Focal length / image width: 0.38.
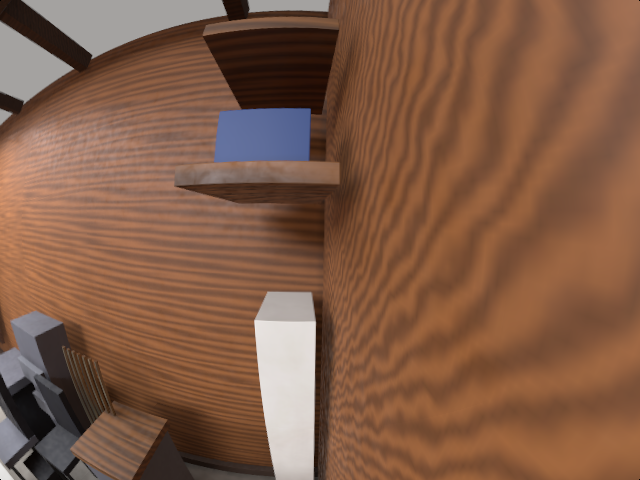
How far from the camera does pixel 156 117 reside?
0.986 m

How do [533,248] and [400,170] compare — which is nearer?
[533,248]

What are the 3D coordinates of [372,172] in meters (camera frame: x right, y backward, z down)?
(0.078, -0.343, -0.100)

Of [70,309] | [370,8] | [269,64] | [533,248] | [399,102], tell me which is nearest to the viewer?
[533,248]

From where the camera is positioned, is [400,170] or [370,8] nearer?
[400,170]

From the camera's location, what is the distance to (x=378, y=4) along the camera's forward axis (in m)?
0.236

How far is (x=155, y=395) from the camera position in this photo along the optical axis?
110.6cm

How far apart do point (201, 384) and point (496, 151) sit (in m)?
1.574

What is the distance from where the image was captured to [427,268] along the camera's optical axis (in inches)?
7.22

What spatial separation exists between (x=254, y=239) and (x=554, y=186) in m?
1.094

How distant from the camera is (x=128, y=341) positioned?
3.501 ft

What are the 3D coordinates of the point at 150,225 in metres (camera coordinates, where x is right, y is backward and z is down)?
(-0.880, -1.034, -0.075)

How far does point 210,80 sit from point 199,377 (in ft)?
5.433

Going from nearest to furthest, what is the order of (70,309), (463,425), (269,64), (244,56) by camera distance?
(463,425) < (244,56) < (269,64) < (70,309)

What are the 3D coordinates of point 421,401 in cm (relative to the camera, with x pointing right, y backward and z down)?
(8.8, -16.3, 14.0)

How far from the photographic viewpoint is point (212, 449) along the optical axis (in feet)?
3.833

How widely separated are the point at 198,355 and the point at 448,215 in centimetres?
138.3

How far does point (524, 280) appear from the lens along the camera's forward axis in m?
0.083

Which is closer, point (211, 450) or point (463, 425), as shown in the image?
point (463, 425)

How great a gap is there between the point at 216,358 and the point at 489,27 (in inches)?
57.09

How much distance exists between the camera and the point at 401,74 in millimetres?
210

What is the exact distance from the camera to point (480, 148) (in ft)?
0.370

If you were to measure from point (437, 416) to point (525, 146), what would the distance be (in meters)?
0.188
